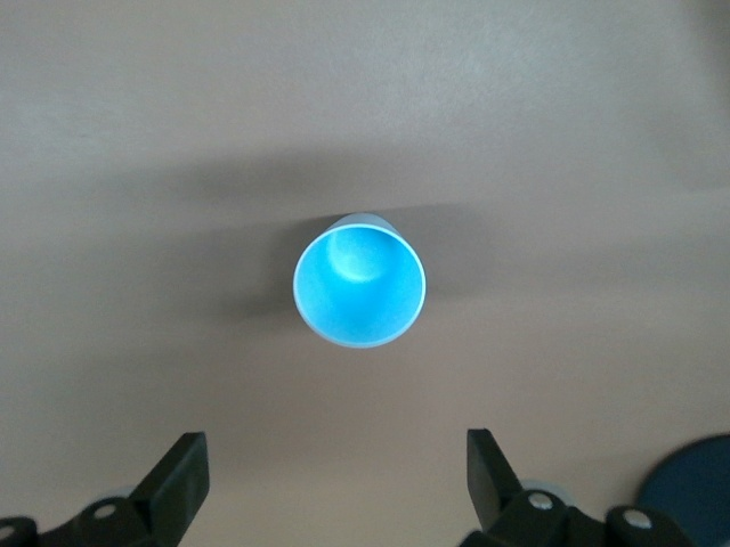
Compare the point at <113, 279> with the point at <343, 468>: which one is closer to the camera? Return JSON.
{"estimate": "point at <113, 279>"}

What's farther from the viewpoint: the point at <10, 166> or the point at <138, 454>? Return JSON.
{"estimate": "point at <138, 454>"}

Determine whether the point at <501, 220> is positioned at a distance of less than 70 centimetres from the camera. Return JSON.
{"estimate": true}

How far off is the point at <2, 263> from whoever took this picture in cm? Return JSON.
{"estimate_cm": 33.2}

